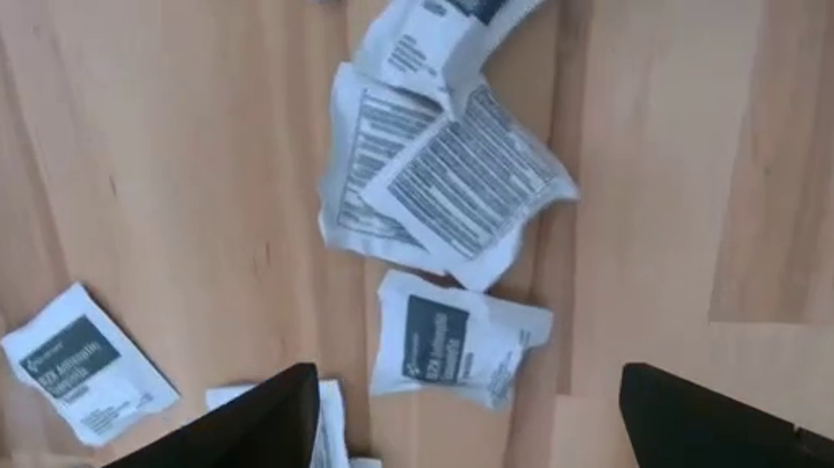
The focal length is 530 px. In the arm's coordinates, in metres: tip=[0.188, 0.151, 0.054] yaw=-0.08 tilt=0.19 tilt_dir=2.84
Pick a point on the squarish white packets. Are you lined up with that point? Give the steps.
Squarish white packets: pixel (452, 339)
Going straight down, the gripper lands at: (497, 297)
Gap right in the picture ≈ -0.015 m
Gap up in the picture ≈ -0.016 m
Picture right, in the arm's axes = (cos(yaw), sin(yaw)) = (cos(-0.08), sin(-0.08)) = (0.997, -0.080)
Picture up, in the arm's axes = (-sin(yaw), cos(yaw)) = (0.080, 0.997)
Move = gap right × picture right + gap up × picture up = -0.015 × (0.997, -0.080) + (-0.016) × (0.080, 0.997) = (-0.016, -0.015) m
Goal = tip + move = (0.188, 0.151) + (-0.016, -0.015) = (0.172, 0.136) m
Distance to move = √((-0.016)² + (-0.015)²) = 0.022 m
Lined up (within 0.02 m)? 0.022 ≥ 0.02, so no
